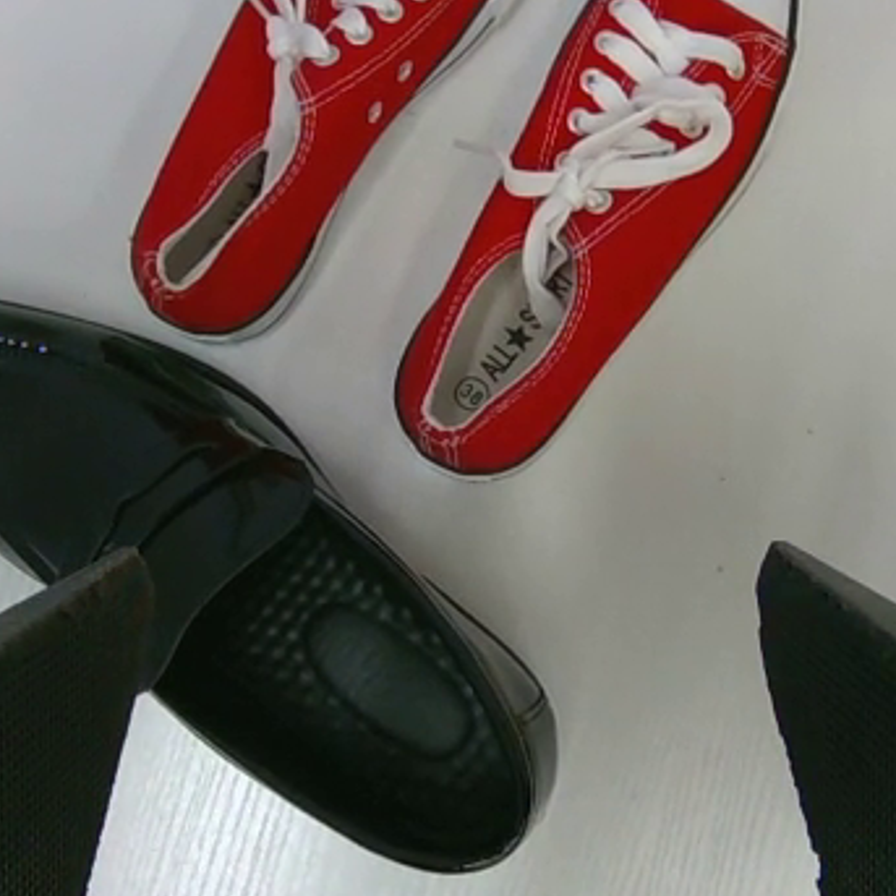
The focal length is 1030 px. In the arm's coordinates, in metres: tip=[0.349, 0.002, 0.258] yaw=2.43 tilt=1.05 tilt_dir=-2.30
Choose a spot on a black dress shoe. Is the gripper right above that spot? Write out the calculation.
Black dress shoe: at (79, 437)
Going straight down, the gripper lands at: (439, 593)
Error right in the picture ≈ -0.119 m
Error up in the picture ≈ 0.053 m
Picture right, in the arm's axes = (cos(yaw), sin(yaw)) = (cos(2.43), sin(2.43)) = (-0.757, 0.653)
Picture up, in the arm's axes = (-sin(yaw), cos(yaw)) = (-0.653, -0.757)
Move = error right × picture right + error up × picture up = -0.119 × (-0.757, 0.653) + 0.053 × (-0.653, -0.757) = (0.055, -0.118) m
Goal = tip + move = (0.349, 0.002) + (0.055, -0.118) = (0.404, -0.116) m
Distance to move = √(0.055² + (-0.118)²) = 0.130 m
Lined up (within 0.02 m)? 0.130 ≥ 0.02, so no
